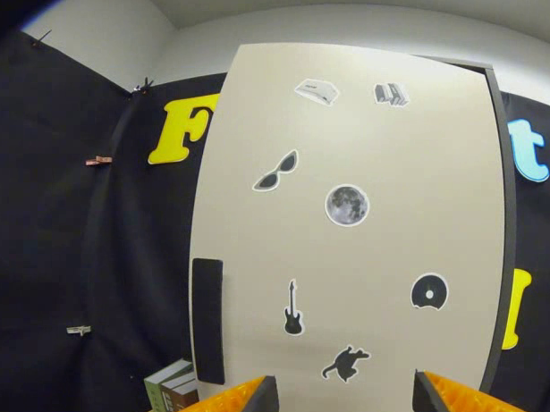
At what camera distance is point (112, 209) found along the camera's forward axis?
1027mm

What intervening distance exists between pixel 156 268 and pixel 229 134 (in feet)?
2.450

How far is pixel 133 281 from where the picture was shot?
0.924 metres

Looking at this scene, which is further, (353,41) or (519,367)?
(353,41)

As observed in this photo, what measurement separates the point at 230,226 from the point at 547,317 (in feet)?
3.359

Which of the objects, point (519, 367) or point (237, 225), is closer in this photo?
point (237, 225)

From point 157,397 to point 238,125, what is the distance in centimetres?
62.3

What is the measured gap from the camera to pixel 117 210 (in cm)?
101.1

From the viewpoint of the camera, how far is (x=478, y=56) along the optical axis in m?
0.847

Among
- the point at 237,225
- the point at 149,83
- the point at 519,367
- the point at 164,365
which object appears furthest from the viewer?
the point at 149,83

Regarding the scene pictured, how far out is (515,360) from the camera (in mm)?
572

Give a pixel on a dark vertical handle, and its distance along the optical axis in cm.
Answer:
[207, 320], 29.8 cm

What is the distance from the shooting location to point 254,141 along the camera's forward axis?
0.342 metres

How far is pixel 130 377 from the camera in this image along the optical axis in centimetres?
85.2

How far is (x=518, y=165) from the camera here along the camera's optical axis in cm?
71.1

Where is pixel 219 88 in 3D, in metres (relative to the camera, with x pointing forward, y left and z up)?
(1.066, 0.241, 0.533)

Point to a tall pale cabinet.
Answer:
[347, 264]

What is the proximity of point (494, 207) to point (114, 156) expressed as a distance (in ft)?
4.182

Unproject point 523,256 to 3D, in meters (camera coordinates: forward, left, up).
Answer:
(0.657, -0.761, -0.148)
